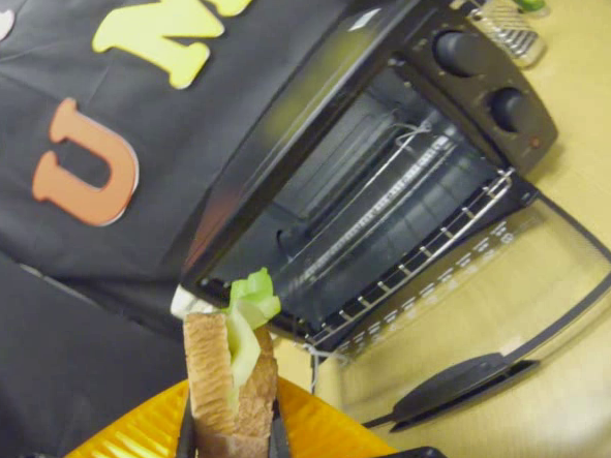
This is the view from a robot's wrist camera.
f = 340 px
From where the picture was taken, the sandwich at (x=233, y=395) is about 9.8cm away.
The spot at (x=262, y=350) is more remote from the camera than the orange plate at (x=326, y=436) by 2.8cm.
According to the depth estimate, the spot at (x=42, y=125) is 64.9cm from the camera.
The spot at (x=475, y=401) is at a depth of 18.4cm.
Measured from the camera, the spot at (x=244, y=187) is 25.3cm away.
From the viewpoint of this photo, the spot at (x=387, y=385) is 25.4cm away.
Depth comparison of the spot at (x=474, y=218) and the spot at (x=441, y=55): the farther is the spot at (x=474, y=218).
